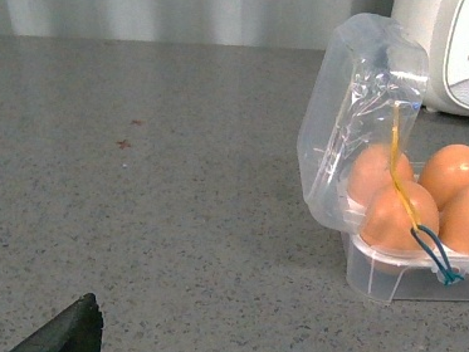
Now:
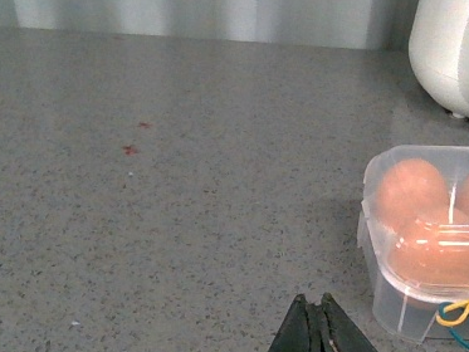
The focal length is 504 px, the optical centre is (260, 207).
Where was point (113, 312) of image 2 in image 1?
[112, 283]
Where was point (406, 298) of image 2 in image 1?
[373, 262]
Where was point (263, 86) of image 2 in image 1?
[248, 85]
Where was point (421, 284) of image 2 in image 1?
[385, 249]
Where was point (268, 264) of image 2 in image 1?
[252, 241]
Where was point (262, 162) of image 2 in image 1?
[247, 154]
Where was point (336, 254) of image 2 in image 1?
[314, 231]
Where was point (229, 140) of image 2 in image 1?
[216, 134]
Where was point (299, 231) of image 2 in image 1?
[281, 213]
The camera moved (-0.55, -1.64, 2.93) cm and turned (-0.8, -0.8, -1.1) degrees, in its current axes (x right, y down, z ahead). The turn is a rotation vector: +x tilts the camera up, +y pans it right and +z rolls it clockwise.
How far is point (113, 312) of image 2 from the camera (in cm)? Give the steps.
In image 1: (112, 283)
Lens distortion: small
With the camera's turn undone = (112, 283) rotated by (0.8, 0.8, 1.1) degrees = (119, 273)
Parallax in y = 273 - 312 = -39 px
Pixels from centre = 273 - 207 = 66 px
Depth = (focal length × move down - pixels from centre × move ahead) / parallax = (504 × (-1.64) - 66 × 2.93) / (-39) = (-826.56 - 193.38) / (-39) = -1019.94 / (-39) = 26.2 cm
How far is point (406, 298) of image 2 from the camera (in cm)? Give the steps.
In image 1: (373, 262)
Lens distortion: small
With the camera's turn undone = (373, 262) rotated by (0.8, 0.8, 1.1) degrees = (379, 257)
Parallax in y = 257 - 298 = -41 px
Pixels from centre = 257 - 207 = 50 px
Depth = (focal length × move down - pixels from centre × move ahead) / parallax = (504 × (-1.64) - 50 × 2.93) / (-41) = (-826.56 - 146.5) / (-41) = -973.06 / (-41) = 23.7 cm
